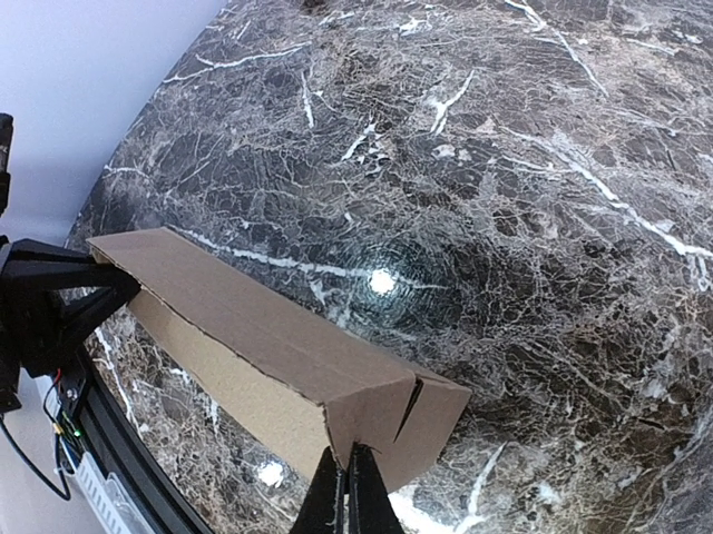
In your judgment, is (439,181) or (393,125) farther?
(393,125)

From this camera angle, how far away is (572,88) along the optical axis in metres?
0.224

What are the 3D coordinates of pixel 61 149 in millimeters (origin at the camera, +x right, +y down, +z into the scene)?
(-430, -179, 448)

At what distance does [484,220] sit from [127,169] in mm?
458

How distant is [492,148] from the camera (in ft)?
0.778

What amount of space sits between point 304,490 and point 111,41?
64.3 centimetres

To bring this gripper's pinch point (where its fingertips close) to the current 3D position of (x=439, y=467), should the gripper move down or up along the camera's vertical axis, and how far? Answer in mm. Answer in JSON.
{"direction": "down", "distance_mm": 60}

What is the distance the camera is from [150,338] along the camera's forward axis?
0.320m

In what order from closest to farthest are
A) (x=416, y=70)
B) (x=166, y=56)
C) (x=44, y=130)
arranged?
1. (x=416, y=70)
2. (x=44, y=130)
3. (x=166, y=56)

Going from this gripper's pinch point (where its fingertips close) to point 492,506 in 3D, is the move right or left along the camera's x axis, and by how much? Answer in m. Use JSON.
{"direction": "right", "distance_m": 0.079}

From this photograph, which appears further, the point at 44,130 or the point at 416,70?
the point at 44,130

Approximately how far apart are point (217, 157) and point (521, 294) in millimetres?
306

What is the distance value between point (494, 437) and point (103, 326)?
396 millimetres

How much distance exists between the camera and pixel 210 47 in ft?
1.560

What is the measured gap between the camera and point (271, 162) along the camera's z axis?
322mm

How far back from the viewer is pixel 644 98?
0.197m

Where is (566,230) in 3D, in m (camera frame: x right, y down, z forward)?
(0.131, -0.022, 0.200)

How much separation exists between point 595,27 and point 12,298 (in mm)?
446

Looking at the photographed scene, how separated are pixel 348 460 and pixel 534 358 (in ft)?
0.465

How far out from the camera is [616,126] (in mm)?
202

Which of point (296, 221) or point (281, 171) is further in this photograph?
point (281, 171)

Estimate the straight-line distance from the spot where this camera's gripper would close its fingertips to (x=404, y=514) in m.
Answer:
0.133

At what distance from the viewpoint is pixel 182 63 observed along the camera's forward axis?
500mm

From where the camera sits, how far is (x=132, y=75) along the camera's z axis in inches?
19.19

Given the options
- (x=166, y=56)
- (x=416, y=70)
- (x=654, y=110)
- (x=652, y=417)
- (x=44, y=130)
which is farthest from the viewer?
(x=166, y=56)

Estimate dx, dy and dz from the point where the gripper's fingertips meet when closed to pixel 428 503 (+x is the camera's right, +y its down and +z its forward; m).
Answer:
(0.046, 0.081, 0.090)

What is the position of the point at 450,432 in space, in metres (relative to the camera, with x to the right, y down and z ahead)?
(0.054, 0.085, 0.181)
